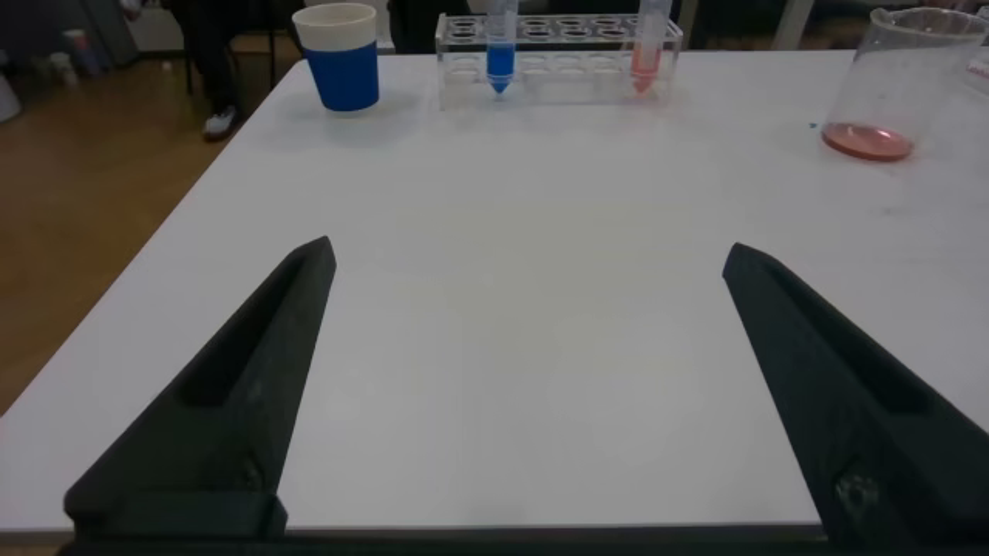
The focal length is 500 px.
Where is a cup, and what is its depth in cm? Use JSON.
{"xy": [345, 74], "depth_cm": 47.2}
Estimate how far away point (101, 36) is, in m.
2.57
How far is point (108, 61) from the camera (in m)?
2.63
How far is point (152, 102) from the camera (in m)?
2.30
